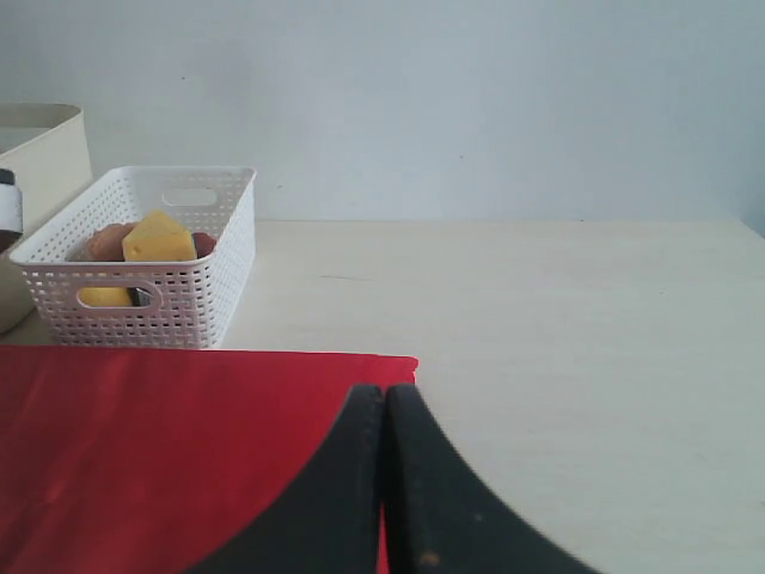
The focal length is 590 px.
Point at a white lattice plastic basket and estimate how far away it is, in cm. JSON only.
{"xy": [195, 295], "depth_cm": 43.7}
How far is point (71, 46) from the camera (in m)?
0.616
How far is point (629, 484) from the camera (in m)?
0.360
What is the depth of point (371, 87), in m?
0.631
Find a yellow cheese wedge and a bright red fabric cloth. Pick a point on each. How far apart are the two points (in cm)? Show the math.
Yellow cheese wedge: at (158, 238), depth ≈ 46.7 cm
Bright red fabric cloth: at (141, 455), depth ≈ 36.7 cm
Difference in the image plane ≈ 14.1 cm
Depth difference = 46.7 - 36.7 = 10.0 cm
Total distance = √(difference in the image plane² + depth difference²) = √(14.1² + 10.0²) = 17.3 cm
